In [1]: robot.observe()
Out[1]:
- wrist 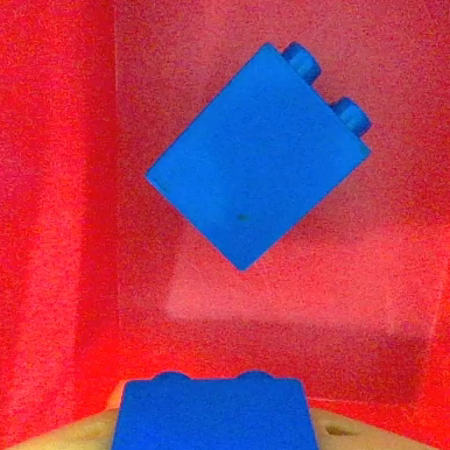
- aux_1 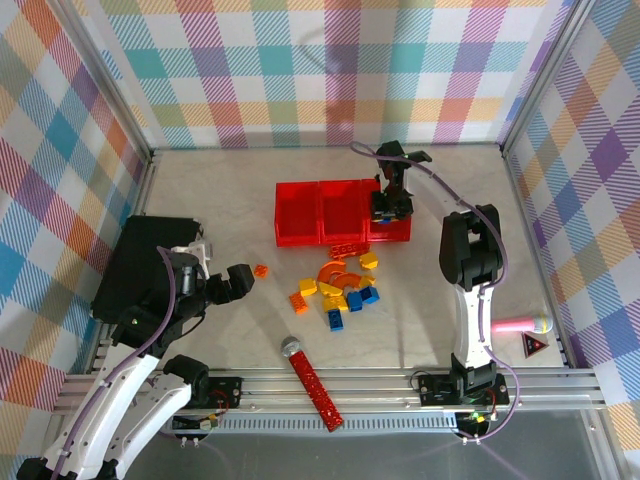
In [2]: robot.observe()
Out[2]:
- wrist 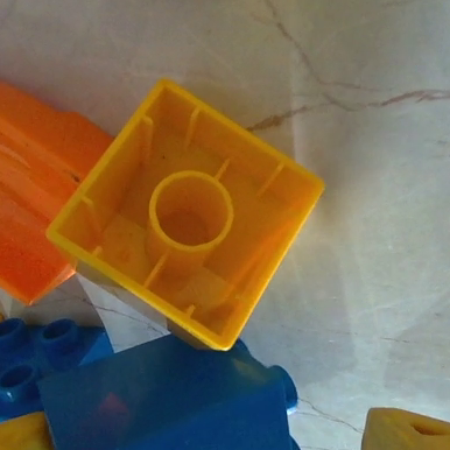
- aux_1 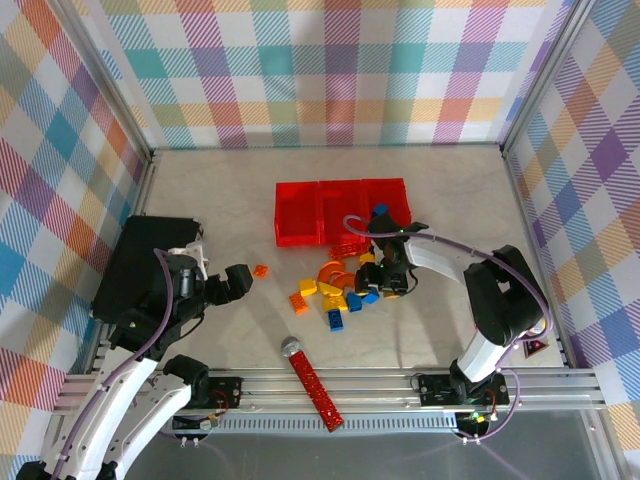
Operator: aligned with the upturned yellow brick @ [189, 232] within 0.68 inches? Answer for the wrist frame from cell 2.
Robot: No.
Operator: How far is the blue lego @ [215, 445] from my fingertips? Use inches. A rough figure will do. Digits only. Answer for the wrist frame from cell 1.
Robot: 1
